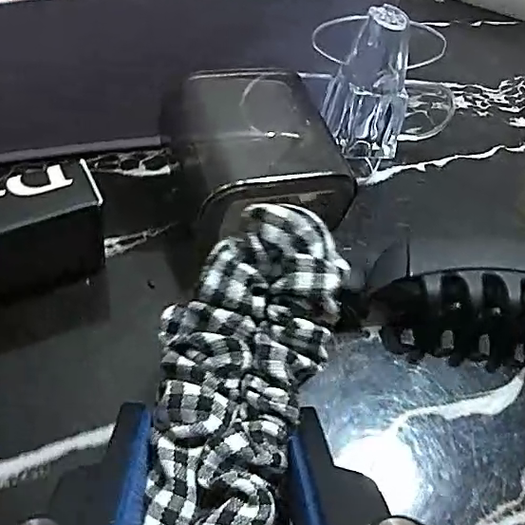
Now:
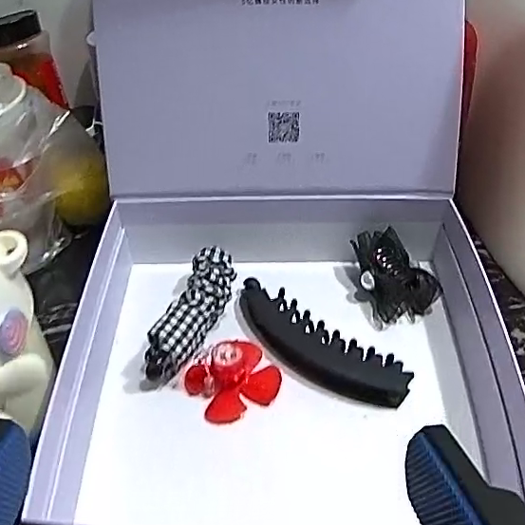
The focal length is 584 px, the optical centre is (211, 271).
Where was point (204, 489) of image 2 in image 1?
out of view
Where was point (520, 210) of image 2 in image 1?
out of view
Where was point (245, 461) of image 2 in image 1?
hidden
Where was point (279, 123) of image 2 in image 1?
out of view
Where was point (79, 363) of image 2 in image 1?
out of view
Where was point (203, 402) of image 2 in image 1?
out of view
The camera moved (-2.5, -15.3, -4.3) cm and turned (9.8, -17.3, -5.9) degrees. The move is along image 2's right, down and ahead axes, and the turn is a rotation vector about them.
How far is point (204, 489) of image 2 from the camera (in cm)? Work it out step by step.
In image 1: out of view, so can't triangulate
Estimated depth ≈ 28.1 cm
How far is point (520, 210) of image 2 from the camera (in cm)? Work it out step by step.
In image 1: out of view, so can't triangulate
Estimated depth ≈ 35.1 cm
